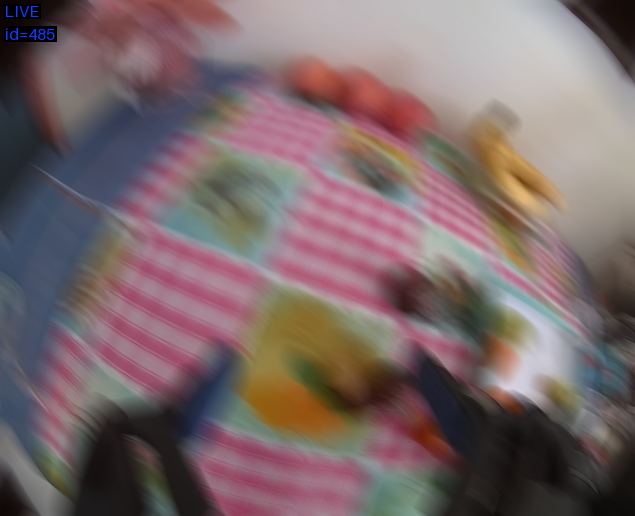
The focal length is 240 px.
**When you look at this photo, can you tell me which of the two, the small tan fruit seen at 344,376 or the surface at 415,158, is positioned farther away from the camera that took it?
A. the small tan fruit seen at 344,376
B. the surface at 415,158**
B.

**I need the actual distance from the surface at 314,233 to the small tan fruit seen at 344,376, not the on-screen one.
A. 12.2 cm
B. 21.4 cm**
A.

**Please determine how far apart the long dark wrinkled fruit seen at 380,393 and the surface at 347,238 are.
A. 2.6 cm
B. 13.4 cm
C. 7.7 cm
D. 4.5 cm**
B.

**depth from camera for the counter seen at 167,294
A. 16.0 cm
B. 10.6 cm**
A.

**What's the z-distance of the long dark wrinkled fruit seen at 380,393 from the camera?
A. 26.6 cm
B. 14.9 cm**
B.

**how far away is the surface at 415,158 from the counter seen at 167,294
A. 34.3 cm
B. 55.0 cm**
A.

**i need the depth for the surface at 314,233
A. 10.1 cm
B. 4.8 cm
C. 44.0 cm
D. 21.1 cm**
D.

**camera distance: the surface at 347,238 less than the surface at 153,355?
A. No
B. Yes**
A.

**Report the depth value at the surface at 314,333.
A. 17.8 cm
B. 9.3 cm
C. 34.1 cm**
A.

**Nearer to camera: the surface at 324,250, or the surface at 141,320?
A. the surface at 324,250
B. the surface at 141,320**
B.

